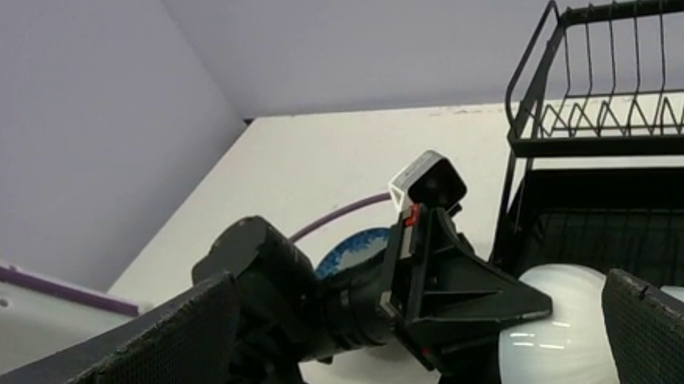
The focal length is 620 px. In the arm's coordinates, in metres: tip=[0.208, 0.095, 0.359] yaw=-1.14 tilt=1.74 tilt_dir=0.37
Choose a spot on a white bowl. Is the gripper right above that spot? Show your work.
White bowl: pixel (578, 359)
Going straight down, the gripper lands: below the image
Offset right in the image ≈ 0.013 m
Offset up in the image ≈ 0.096 m
Image right, in the arm's axes = (cos(yaw), sin(yaw)) = (cos(-1.14), sin(-1.14)) = (0.418, -0.909)
Image up, in the arm's axes = (-sin(yaw), cos(yaw)) = (0.909, 0.418)
Move = offset right × image right + offset up × image up = 0.013 × (0.418, -0.909) + 0.096 × (0.909, 0.418) = (0.093, 0.028) m
New position = tip + move = (0.208, 0.095) + (0.093, 0.028) = (0.301, 0.123) m
Distance to move = √(0.093² + 0.028²) = 0.097 m
Lined up (within 0.02 m)? 0.097 ≥ 0.02, so no
